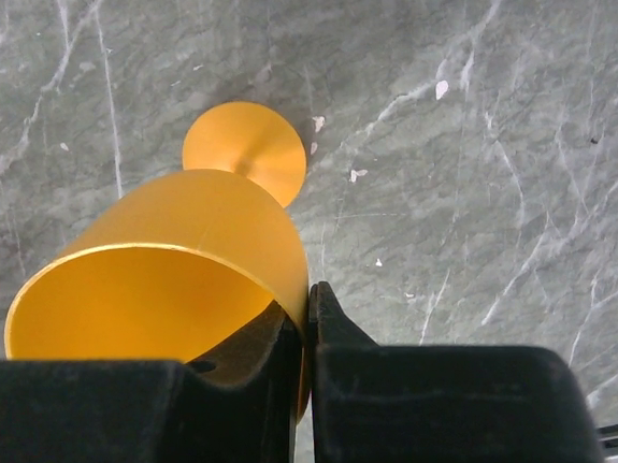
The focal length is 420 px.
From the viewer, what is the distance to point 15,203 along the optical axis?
0.962ft

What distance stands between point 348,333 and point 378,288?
221mm

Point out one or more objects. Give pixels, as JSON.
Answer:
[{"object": "orange wine glass", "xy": [177, 273]}]

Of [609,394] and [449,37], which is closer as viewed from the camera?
[449,37]

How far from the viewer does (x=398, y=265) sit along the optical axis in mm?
302

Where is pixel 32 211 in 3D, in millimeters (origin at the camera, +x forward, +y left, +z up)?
(295, 190, 14)

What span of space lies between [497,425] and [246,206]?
112mm

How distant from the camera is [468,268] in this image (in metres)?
0.301

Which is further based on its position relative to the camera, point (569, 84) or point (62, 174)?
point (62, 174)

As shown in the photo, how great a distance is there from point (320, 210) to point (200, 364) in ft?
0.712

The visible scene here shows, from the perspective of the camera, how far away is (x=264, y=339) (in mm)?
90

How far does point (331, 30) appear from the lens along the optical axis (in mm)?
245

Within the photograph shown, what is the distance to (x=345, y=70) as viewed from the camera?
0.830 ft

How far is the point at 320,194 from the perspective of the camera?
284mm

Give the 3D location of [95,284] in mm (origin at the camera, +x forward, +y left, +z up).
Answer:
(142, 71, -18)

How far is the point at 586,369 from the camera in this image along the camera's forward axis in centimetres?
33.3

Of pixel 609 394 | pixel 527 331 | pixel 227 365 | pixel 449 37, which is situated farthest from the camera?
pixel 609 394

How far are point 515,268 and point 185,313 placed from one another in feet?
0.784
